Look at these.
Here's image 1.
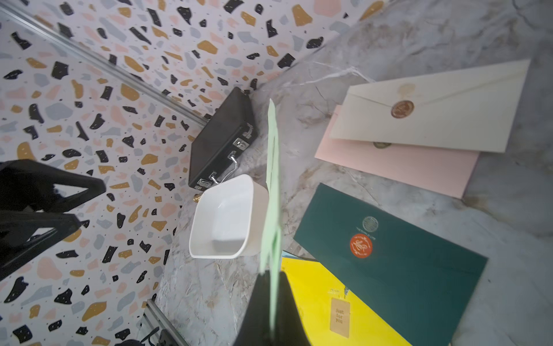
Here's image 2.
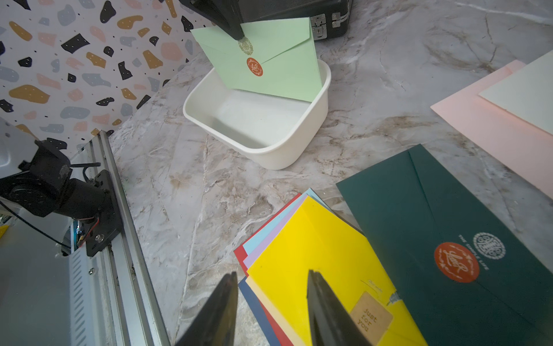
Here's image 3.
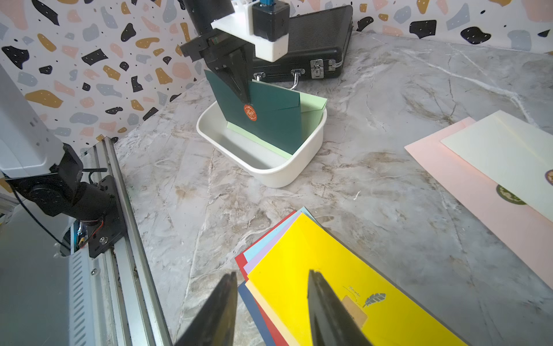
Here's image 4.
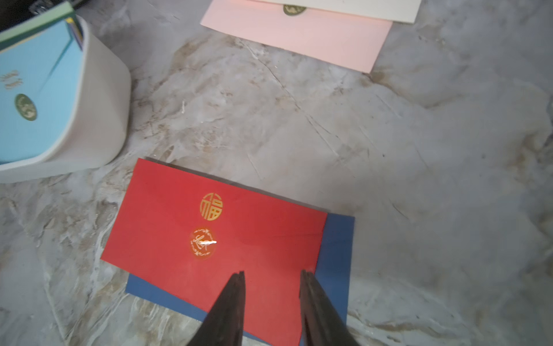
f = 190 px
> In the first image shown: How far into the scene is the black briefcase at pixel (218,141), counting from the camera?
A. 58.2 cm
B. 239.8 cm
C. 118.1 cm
A. 58.2 cm
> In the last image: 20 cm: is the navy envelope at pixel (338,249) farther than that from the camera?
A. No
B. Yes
A. No
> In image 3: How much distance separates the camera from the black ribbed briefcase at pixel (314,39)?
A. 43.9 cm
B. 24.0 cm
A. 43.9 cm
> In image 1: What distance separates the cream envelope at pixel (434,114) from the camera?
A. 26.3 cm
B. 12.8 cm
A. 26.3 cm
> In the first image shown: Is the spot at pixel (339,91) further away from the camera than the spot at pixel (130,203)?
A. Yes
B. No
B. No
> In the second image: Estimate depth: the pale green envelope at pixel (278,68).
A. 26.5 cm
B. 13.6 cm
A. 26.5 cm
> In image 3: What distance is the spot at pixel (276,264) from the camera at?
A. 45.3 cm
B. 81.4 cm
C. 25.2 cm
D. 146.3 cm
C. 25.2 cm
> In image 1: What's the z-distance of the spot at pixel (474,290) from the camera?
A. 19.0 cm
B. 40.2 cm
A. 19.0 cm
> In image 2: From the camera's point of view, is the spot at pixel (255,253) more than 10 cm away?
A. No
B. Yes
B. Yes
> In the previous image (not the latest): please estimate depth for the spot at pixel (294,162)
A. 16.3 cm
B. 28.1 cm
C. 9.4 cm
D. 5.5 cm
B. 28.1 cm
